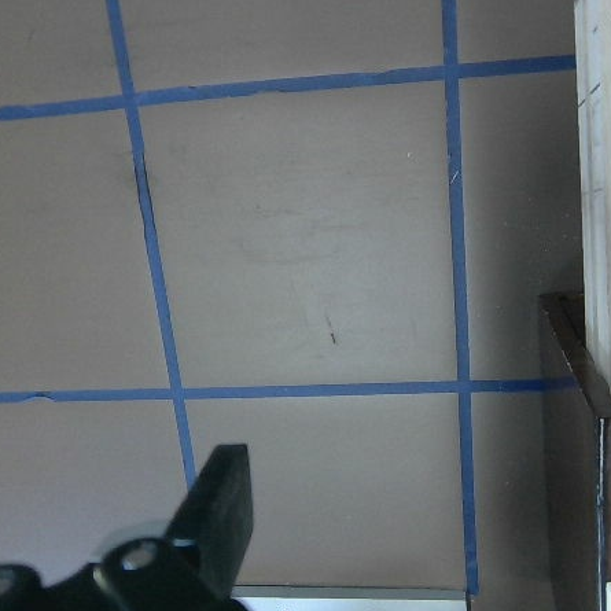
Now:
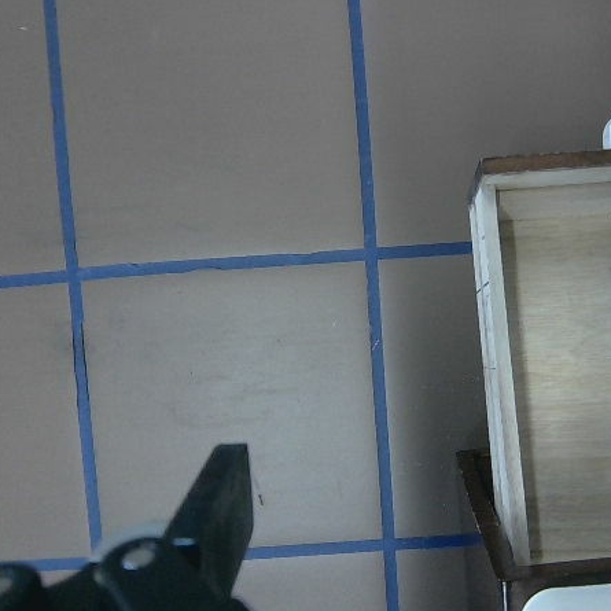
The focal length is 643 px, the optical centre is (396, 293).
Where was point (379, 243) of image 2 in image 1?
[461, 59]
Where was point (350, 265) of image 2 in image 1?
[428, 86]
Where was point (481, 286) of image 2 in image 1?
[586, 94]
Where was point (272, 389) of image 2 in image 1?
[343, 225]
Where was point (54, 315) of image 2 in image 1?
[113, 144]
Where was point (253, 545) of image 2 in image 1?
[326, 383]
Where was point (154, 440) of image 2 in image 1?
[223, 276]
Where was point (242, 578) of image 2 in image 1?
[316, 414]
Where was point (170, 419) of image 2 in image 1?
[239, 255]
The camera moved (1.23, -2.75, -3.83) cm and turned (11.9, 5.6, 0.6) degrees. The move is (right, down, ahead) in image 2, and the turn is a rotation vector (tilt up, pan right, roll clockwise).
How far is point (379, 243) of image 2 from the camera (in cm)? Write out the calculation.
In image 1: (461, 59)
Lens distortion: small
Without the rotation = (461, 59) rotated by (-11.9, -5.6, -0.6) degrees = (394, 202)
Parallax in y = 202 − 243 = -41 px
Pixels from centre = 202 − 293 = -91 px
Depth = (focal length × move down − pixels from centre × move ahead) / parallax = (643 × (-2.75) − (-91) × (-3.83)) / (-41) = (-1768.25 − 348.53) / (-41) = -2116.78 / (-41) = 51.6 cm
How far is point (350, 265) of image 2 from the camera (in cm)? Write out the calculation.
In image 1: (428, 86)
Lens distortion: small
Without the rotation = (428, 86) rotated by (-11.9, -5.6, -0.6) degrees = (363, 226)
Parallax in y = 226 − 265 = -39 px
Pixels from centre = 226 − 293 = -67 px
Depth = (focal length × move down − pixels from centre × move ahead) / parallax = (643 × (-2.75) − (-67) × (-3.83)) / (-39) = (-1768.25 − 256.61) / (-39) = -2024.86 / (-39) = 51.9 cm
